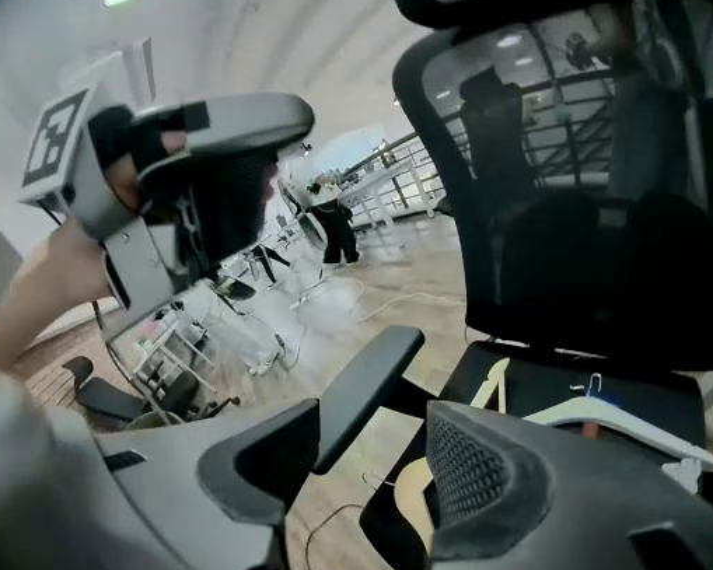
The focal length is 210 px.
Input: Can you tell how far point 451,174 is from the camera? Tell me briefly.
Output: 27.9 centimetres or so.
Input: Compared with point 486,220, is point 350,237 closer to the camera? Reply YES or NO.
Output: NO.
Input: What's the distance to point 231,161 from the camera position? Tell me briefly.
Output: Maybe 10.9 centimetres.
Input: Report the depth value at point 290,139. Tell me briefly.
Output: 12.0 centimetres from the camera.
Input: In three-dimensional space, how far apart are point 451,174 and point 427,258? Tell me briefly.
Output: About 158.3 centimetres.
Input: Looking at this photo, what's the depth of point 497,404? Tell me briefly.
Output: Around 27.6 centimetres.
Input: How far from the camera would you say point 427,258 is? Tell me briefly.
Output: Its depth is about 178.6 centimetres.
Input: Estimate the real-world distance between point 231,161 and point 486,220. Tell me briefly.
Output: Close to 30.5 centimetres.
